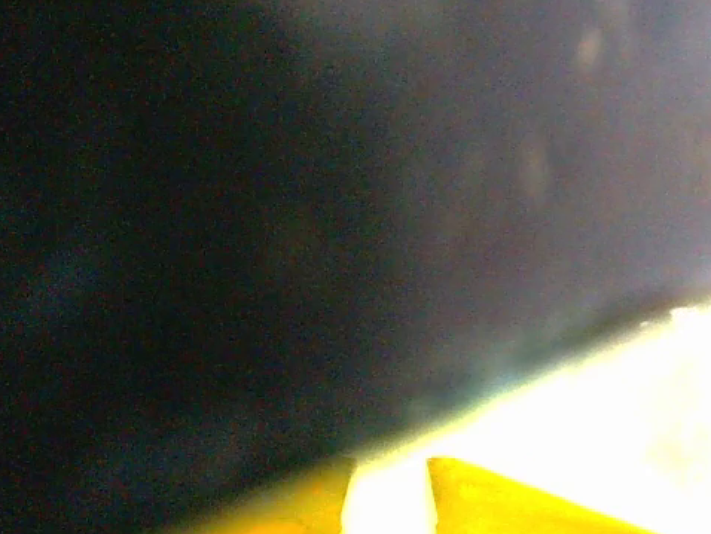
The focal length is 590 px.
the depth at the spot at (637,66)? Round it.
18 cm

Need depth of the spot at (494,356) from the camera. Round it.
13 cm

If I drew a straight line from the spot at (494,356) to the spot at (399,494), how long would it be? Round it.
4 cm

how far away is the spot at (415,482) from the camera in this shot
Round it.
12 cm

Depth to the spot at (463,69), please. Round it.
13 cm

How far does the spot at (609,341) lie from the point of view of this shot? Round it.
16 cm

